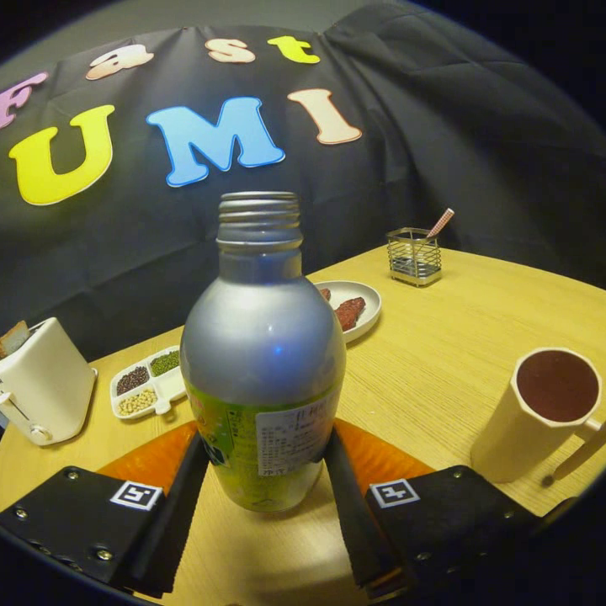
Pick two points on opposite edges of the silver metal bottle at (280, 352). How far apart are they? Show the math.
Actual span ≈ 5.8 cm
Endpoints: (180, 346), (345, 357)
Span in pixels = √((345 − 180)² + (357 − 346)²) = 165 px
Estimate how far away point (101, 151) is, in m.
0.447
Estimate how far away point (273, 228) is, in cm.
8.1
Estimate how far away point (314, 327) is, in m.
0.087
